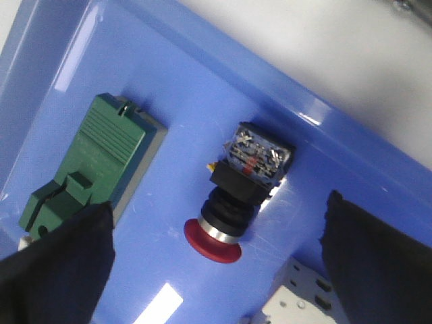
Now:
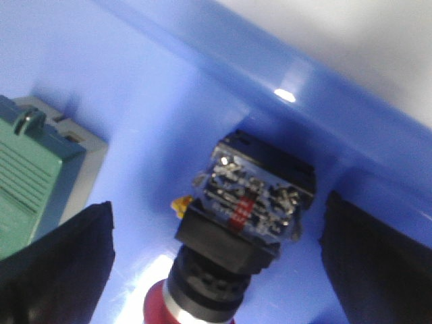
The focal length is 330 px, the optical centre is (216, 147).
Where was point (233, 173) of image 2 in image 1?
[247, 141]
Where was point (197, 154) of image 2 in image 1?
[224, 138]
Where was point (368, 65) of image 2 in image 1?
[330, 88]
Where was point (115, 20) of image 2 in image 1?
[182, 53]
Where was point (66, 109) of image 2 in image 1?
[143, 106]
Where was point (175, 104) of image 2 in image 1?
[213, 105]
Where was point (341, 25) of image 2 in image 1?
[315, 64]
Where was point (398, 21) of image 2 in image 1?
[348, 63]
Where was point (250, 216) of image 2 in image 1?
[254, 166]
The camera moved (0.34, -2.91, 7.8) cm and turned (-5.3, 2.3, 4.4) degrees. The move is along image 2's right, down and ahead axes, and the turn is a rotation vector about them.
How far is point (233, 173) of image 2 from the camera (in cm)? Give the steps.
Same point in image 1: (247, 141)
Lens distortion: small
With the camera's turn undone = (247, 141) rotated by (5.3, -2.3, -4.4) degrees = (232, 109)
Parallax in y = 109 - 173 = -64 px
Pixels from centre = 109 - 147 = -38 px
Depth = (focal length * move down - pixels from centre * move ahead) / parallax = (330 * (-2.91) - (-38) * 7.8) / (-64) = (-960.3 - (-296.4)) / (-64) = -663.9 / (-64) = 10.4 cm
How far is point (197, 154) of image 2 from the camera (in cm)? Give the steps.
Same point in image 1: (224, 138)
Lens distortion: small
With the camera's turn undone = (224, 138) rotated by (5.3, -2.3, -4.4) degrees = (209, 107)
Parallax in y = 107 - 154 = -47 px
Pixels from centre = 107 - 147 = -40 px
Depth = (focal length * move down - pixels from centre * move ahead) / parallax = (330 * (-2.91) - (-40) * 7.8) / (-47) = (-960.3 - (-312)) / (-47) = -648.3 / (-47) = 13.8 cm
